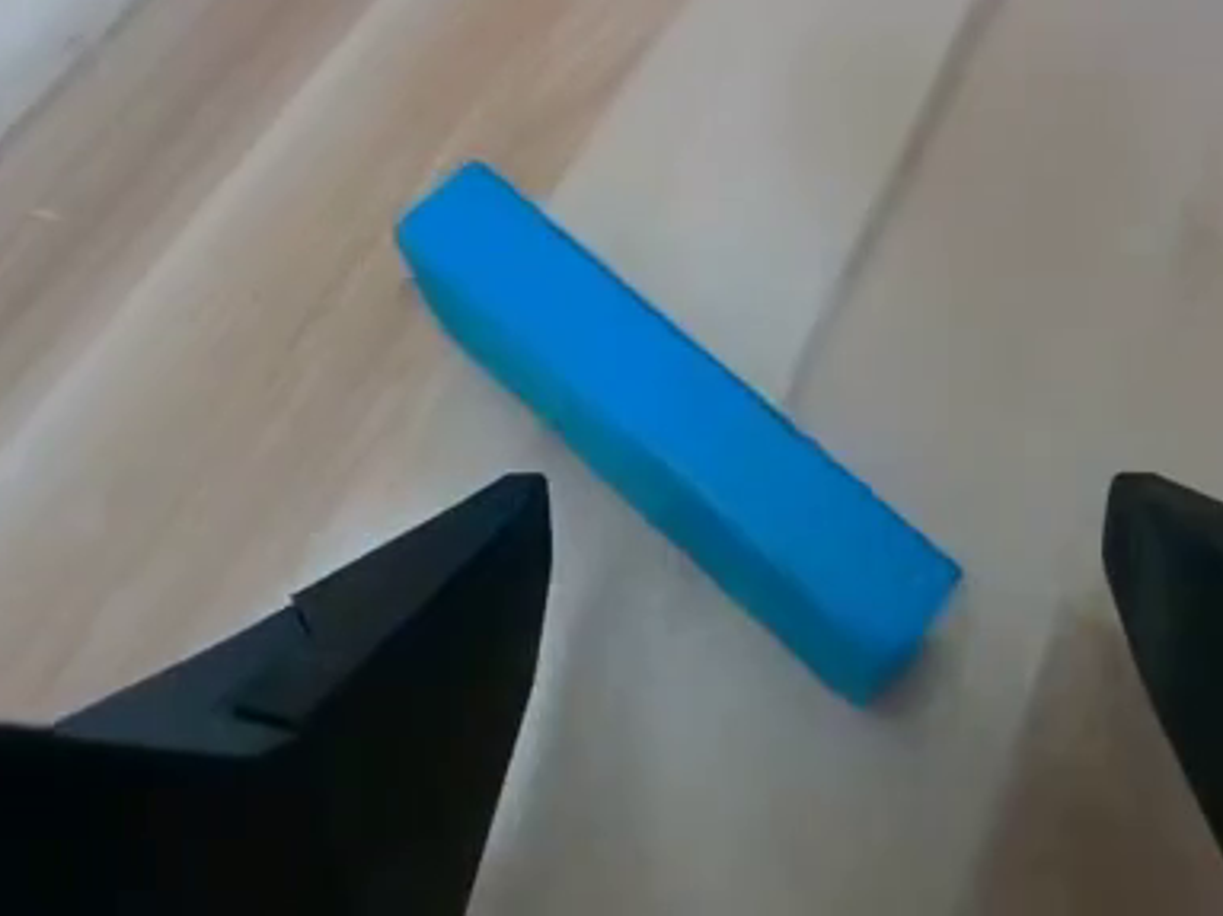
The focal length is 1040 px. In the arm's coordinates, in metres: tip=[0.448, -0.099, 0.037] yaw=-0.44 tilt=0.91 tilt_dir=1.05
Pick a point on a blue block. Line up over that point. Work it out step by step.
Blue block: pixel (668, 470)
Where the gripper would land: (823, 531)
Offset right in the image ≈ -0.017 m
Offset up in the image ≈ 0.005 m
Image right, in the arm's axes = (cos(yaw), sin(yaw)) = (cos(-0.44), sin(-0.44)) = (0.905, -0.426)
Image up, in the arm's axes = (-sin(yaw), cos(yaw)) = (0.426, 0.905)
Move = offset right × image right + offset up × image up = -0.017 × (0.905, -0.426) + 0.005 × (0.426, 0.905) = (-0.013, 0.012) m
New position = tip + move = (0.448, -0.099) + (-0.013, 0.012) = (0.435, -0.087) m
Length of the move = √((-0.013)² + 0.012²) = 0.018 m
Lined up before moving (within 0.02 m)? 0.018 < 0.02, so yes
